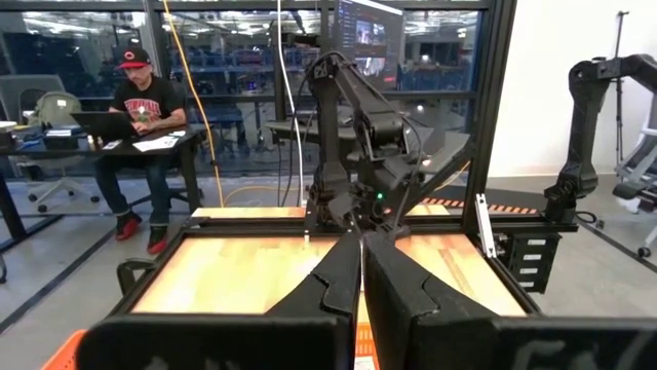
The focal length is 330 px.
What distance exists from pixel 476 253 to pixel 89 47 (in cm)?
396.2

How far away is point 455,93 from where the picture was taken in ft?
11.363

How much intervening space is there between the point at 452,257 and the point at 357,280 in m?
0.700

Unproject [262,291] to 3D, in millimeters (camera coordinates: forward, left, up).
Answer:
(623, 130, -193)

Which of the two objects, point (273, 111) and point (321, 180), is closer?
point (321, 180)

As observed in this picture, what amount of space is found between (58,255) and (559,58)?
14.407 ft

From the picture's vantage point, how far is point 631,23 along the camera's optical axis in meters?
2.916

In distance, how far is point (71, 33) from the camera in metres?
3.173

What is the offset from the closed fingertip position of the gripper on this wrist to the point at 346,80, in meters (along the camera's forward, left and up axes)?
(0.501, -0.018, 0.217)

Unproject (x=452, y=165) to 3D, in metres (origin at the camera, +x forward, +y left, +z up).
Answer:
(0.751, -0.273, 0.051)

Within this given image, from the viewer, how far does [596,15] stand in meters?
2.921

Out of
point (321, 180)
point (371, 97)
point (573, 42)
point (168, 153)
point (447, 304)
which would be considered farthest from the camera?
point (573, 42)

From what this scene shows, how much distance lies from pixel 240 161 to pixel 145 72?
1689 millimetres

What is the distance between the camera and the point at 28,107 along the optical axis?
9.694 ft

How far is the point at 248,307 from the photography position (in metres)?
0.583

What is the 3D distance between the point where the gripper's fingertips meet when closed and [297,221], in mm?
759

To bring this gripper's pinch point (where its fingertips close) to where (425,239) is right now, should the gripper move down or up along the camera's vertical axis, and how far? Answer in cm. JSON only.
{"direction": "down", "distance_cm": 10.2}

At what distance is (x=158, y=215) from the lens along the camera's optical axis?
2.167 m

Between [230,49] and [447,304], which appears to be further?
[230,49]

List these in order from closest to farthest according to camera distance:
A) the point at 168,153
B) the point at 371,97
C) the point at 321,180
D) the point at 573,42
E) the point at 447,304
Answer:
the point at 447,304 < the point at 371,97 < the point at 321,180 < the point at 168,153 < the point at 573,42

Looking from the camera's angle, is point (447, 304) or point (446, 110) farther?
point (446, 110)

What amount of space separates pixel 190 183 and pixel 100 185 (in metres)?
0.586

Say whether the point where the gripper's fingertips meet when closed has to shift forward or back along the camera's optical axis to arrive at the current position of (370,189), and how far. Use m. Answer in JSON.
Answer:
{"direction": "forward", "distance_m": 0.491}

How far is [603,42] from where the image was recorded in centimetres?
299.8

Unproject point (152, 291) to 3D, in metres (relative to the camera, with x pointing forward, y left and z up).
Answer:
(0.626, 0.340, -0.195)

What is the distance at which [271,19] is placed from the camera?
319.7 centimetres

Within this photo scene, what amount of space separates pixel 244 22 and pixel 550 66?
9.628 ft
